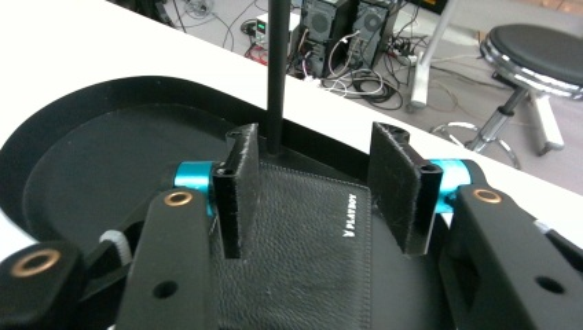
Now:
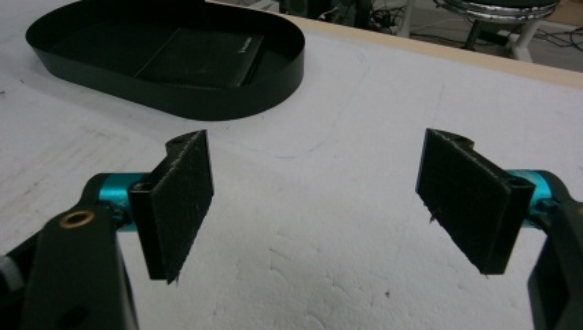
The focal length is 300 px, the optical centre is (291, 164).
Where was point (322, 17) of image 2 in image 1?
[343, 40]
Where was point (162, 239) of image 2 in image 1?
on the gripper
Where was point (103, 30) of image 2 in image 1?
[116, 128]
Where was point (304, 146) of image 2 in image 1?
out of view
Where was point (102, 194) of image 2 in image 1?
on the gripper
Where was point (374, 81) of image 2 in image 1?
hidden
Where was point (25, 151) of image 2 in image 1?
out of view
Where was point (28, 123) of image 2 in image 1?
out of view
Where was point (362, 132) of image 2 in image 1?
out of view
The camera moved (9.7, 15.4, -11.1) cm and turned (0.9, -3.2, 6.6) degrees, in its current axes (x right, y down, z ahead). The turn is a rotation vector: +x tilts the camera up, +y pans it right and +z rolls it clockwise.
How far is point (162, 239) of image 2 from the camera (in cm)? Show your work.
Same point in image 1: it moves with the camera, so can't triangulate
Depth by eye ≈ 7.5 cm
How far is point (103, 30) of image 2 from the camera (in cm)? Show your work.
Same point in image 1: (116, 128)
Lens distortion: small
Corrected for the turn = (116, 128) rotated by (-0.9, 3.2, -6.6) degrees = (135, 153)
Shift in y = 153 − 30 = 123 px
Pixels from centre = 153 − 164 = -11 px
Depth = (focal length × move down − pixels from centre × move ahead) / shift = (300 × 15.4 − (-11) × (-11.1)) / 123 = (4620 − 122.1) / 123 = 4497.9 / 123 = 36.6 cm
